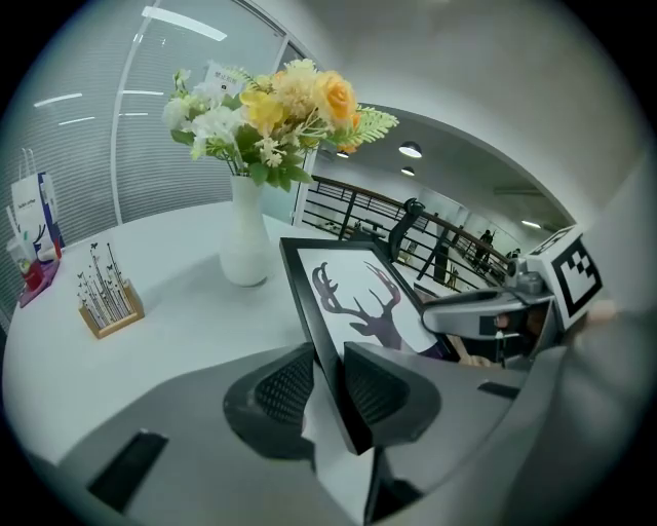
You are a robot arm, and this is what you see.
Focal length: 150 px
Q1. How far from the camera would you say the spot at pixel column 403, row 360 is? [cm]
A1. 6.9 cm

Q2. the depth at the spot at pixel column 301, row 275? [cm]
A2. 15.2 cm

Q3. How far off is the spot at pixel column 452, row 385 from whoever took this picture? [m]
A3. 0.041 m

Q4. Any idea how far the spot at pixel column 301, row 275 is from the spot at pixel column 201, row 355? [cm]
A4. 18.5 cm

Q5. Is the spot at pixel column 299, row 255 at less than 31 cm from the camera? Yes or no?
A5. Yes

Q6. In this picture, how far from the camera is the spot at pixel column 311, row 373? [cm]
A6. 9.9 cm

